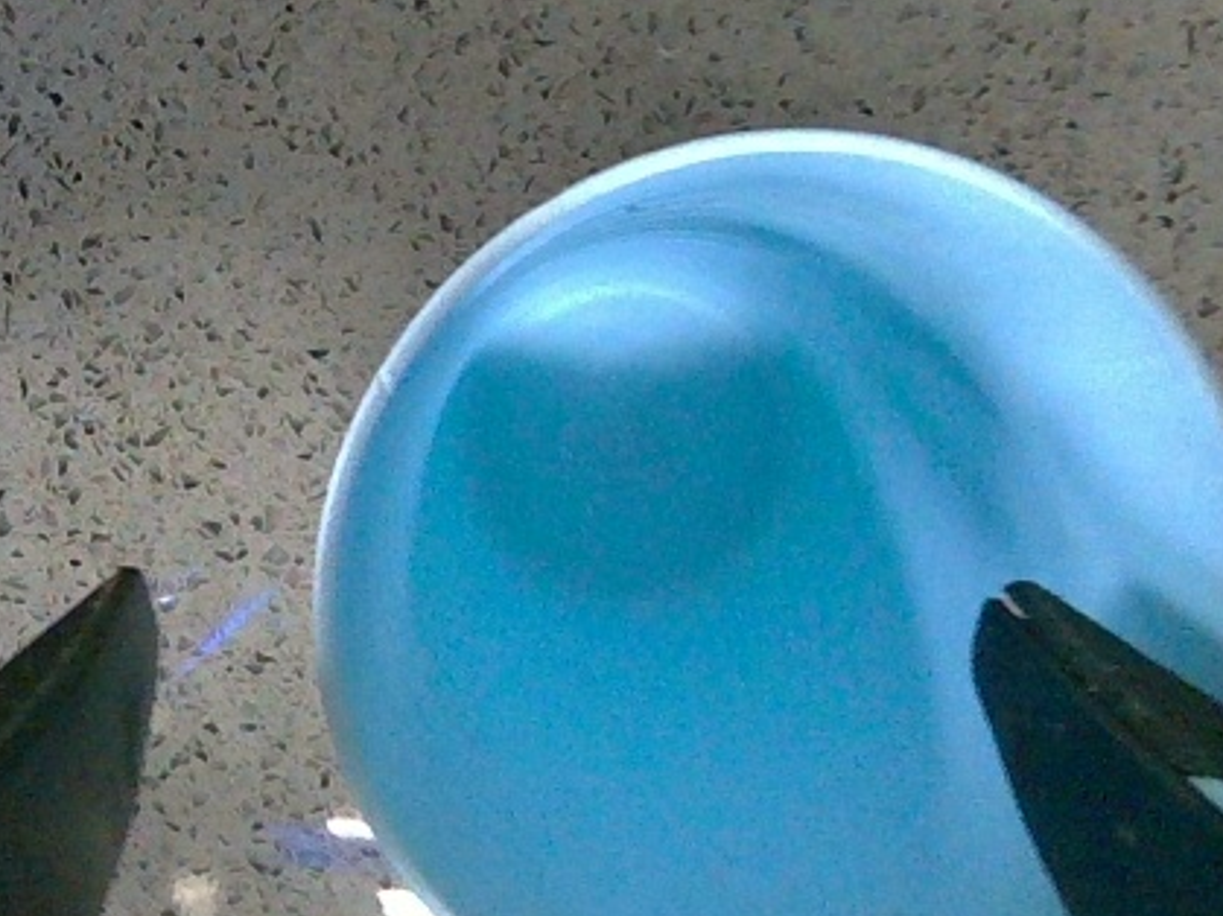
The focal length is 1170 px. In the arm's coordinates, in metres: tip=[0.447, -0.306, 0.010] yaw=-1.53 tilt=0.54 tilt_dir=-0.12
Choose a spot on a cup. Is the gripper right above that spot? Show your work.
Cup: pixel (693, 474)
Spot straight below the gripper: (463, 519)
Error right in the image ~ 0.034 m
Error up in the image ~ 0.007 m
Image right, in the arm's axes = (cos(yaw), sin(yaw)) = (cos(-1.53), sin(-1.53)) = (0.041, -0.999)
Image up, in the arm's axes = (-sin(yaw), cos(yaw)) = (0.999, 0.041)
Move = error right * image right + error up * image up = 0.034 * (0.041, -0.999) + 0.007 * (0.999, 0.041) = (0.008, -0.034) m
Target = tip + move = (0.447, -0.306) + (0.008, -0.034) = (0.455, -0.340) m
Length of the move = sqrt(0.008**2 + (-0.034)**2) = 0.035 m
Lined up (within 0.02 m)? 0.035 >= 0.02, so no
